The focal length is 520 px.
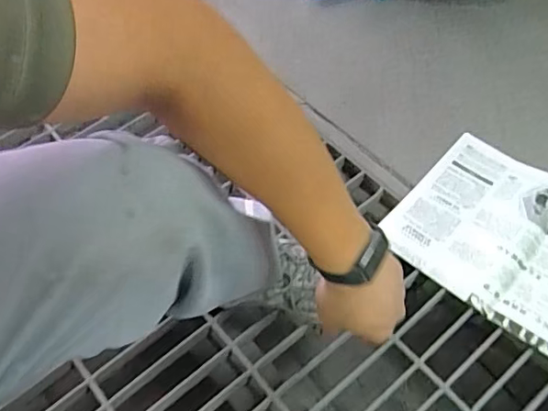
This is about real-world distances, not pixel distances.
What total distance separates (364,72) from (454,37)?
21.5 centimetres

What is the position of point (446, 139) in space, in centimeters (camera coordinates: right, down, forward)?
(28.7, -10.9, 90.4)

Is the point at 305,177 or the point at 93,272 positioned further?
the point at 305,177

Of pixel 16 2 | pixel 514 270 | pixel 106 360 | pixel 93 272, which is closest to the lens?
pixel 16 2

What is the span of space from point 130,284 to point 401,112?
0.73m

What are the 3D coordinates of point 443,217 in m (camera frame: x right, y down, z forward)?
(0.256, 0.019, 0.815)

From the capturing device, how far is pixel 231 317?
0.76m

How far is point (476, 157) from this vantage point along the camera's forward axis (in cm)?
88.3

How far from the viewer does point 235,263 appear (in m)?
0.43

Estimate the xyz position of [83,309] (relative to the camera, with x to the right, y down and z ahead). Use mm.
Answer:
(-117, 64, 311)

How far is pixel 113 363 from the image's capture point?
2.296ft

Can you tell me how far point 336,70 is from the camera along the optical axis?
97.8 cm

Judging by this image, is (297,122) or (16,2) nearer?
(16,2)

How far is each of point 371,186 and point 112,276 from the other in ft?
2.01

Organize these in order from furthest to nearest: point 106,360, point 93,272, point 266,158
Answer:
point 106,360 > point 266,158 > point 93,272

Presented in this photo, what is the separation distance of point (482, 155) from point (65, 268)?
29.79 inches

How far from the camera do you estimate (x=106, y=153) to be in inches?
11.85

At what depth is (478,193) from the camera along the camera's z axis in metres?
0.85

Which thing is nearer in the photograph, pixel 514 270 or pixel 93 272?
pixel 93 272

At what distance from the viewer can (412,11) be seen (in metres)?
1.08

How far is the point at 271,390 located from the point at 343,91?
54.0cm

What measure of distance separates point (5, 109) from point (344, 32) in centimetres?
91.0

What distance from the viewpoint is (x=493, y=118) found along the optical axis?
93.8 cm
